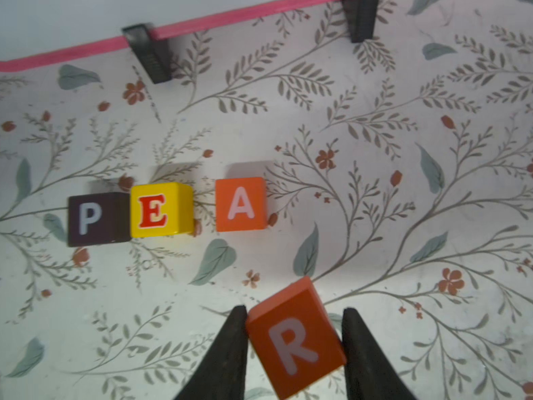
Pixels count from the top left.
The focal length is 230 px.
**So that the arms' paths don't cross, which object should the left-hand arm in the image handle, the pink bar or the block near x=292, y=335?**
the pink bar

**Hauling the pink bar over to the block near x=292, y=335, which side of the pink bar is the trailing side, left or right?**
left

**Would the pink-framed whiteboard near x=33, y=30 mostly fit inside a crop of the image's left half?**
yes

